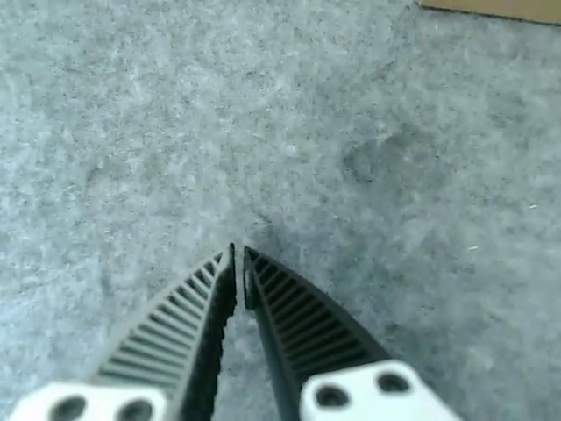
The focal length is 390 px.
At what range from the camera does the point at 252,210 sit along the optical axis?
6.61 inches

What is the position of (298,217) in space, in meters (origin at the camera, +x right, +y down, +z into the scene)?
(0.008, 0.002, 0.167)

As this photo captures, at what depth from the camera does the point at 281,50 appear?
0.20m

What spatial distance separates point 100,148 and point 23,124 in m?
0.04

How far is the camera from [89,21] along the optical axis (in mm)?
199

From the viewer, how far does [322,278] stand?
6.33 inches

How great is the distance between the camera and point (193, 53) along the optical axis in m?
0.19

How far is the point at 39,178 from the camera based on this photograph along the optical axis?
0.571 feet

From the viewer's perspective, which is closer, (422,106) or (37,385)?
(37,385)

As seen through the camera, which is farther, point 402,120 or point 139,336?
point 402,120

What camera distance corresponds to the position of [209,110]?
18.5 centimetres

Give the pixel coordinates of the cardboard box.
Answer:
(495, 8)

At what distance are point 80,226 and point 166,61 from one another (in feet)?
0.29

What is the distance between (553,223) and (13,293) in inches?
8.93

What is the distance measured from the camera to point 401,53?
19.5cm

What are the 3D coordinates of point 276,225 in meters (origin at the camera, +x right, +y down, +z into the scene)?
(-0.001, 0.006, 0.166)

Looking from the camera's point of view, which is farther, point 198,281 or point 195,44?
point 195,44

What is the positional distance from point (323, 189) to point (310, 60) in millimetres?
69
